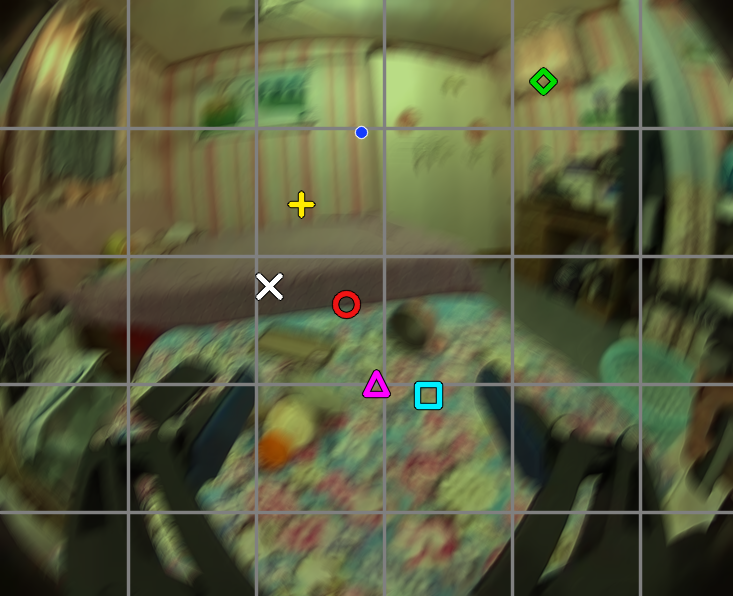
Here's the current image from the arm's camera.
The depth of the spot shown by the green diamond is 171.8 cm.
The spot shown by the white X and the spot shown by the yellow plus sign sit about 203.1 cm from each other.
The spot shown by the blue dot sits 272.0 cm from the camera.
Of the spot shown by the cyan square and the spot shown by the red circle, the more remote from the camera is the spot shown by the red circle.
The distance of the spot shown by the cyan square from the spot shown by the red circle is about 80.3 cm.
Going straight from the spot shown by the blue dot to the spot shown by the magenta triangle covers 297.9 cm.
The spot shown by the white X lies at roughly 104.9 cm from the camera.
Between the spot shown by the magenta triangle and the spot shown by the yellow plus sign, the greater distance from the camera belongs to the spot shown by the yellow plus sign.
